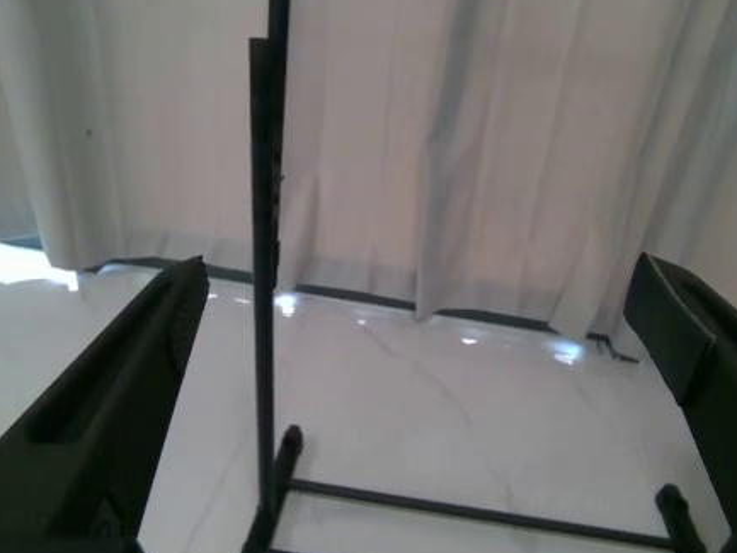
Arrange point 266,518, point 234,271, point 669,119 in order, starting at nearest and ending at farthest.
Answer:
1. point 266,518
2. point 669,119
3. point 234,271

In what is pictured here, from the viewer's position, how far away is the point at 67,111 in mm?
1362

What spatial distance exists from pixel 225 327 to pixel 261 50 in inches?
39.25

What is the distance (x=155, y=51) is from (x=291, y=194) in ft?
1.507

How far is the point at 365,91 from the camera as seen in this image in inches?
51.72

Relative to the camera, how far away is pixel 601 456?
1.112m

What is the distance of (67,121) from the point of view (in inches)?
53.87

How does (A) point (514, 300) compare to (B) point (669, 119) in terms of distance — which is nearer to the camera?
(B) point (669, 119)

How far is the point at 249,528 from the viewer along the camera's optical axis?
85.5cm

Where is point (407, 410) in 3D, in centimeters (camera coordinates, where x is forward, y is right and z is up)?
(117.4, 8.5, -28.9)

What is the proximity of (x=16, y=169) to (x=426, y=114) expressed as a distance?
112.5 cm

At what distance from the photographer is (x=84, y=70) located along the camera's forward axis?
1.343m

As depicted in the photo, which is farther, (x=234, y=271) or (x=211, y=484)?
(x=234, y=271)

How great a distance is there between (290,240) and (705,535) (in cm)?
111.0

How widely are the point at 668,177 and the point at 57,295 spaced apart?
1.512 metres

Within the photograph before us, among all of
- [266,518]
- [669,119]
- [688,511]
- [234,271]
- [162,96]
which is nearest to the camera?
[266,518]

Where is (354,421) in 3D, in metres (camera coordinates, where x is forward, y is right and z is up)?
(1.132, -0.027, -0.300)

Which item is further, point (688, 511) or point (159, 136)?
point (159, 136)

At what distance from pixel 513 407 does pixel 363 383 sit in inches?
13.32

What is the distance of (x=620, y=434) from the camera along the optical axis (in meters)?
1.175

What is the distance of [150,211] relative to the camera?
152.4cm

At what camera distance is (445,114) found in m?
1.289

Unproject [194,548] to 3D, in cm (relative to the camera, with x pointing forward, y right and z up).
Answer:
(84.6, -26.9, -42.4)
